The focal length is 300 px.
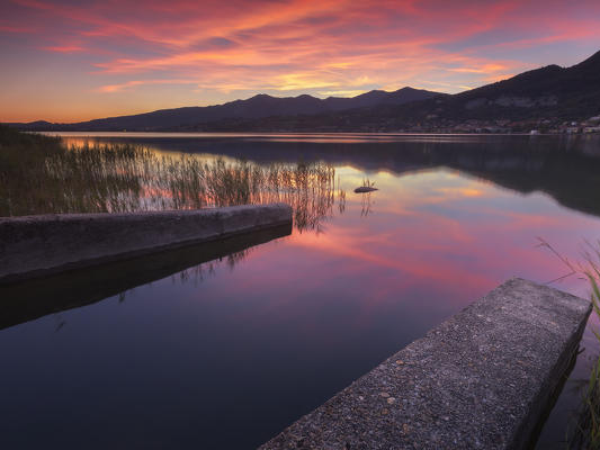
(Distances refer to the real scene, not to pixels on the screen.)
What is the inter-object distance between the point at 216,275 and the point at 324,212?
18.3 ft

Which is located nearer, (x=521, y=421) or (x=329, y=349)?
(x=521, y=421)

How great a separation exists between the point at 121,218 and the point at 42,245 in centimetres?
118

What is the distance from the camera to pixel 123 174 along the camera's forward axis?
13.5m

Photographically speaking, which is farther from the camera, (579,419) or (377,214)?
(377,214)

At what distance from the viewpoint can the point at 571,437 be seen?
8.25 ft

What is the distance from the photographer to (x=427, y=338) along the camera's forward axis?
115 inches

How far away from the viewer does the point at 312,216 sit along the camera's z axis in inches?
389

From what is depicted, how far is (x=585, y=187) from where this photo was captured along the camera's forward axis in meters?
14.1

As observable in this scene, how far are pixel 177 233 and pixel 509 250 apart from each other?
755 cm

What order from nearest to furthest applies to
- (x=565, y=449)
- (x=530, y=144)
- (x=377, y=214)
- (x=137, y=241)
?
(x=565, y=449) < (x=137, y=241) < (x=377, y=214) < (x=530, y=144)

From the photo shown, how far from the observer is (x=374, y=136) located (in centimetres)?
7877

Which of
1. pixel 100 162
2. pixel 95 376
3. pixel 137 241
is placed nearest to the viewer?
pixel 95 376

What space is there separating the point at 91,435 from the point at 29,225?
12.0 feet

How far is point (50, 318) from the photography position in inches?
166

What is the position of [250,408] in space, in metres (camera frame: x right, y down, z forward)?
(-0.47, 1.73, 2.81)

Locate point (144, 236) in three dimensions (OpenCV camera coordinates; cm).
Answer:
(-303, 23, 583)

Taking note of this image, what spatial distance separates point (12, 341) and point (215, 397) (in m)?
2.89

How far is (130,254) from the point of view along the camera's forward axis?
18.7 ft

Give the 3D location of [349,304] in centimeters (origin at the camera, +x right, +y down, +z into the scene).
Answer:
(77, 123, 462)

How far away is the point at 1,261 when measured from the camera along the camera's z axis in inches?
178

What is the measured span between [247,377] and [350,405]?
1451 mm

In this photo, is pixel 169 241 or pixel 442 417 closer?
pixel 442 417
